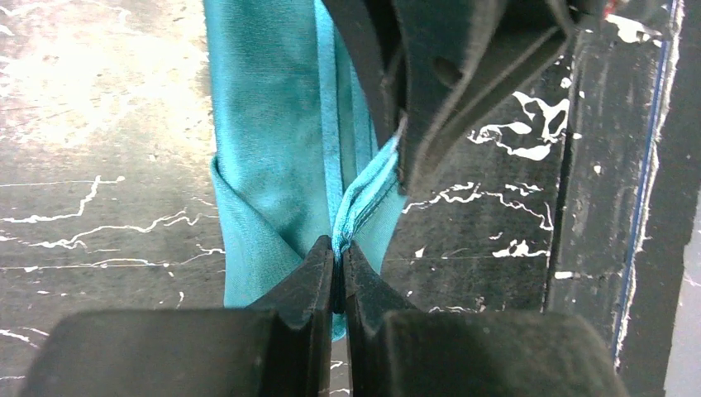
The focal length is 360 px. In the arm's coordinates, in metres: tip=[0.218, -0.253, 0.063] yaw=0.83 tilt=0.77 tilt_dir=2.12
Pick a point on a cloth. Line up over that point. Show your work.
Cloth: pixel (305, 178)
Where the gripper would land: (319, 224)
Gap right in the image: about -0.007 m
Gap up in the image: about 0.024 m
Image right, in the arm's axes = (cos(yaw), sin(yaw)) = (cos(0.83), sin(0.83)) = (0.675, 0.738)
Image up, in the arm's axes = (-sin(yaw), cos(yaw)) = (-0.738, 0.675)
Move = gap right * image right + gap up * image up = -0.007 * (0.675, 0.738) + 0.024 * (-0.738, 0.675) = (-0.022, 0.011) m
New position = tip + move = (0.218, -0.253) + (-0.022, 0.011) = (0.196, -0.242) m
Distance to move = sqrt((-0.022)^2 + 0.011^2) = 0.025 m
Lined up before moving (within 0.02 m)? 0.025 >= 0.02, so no
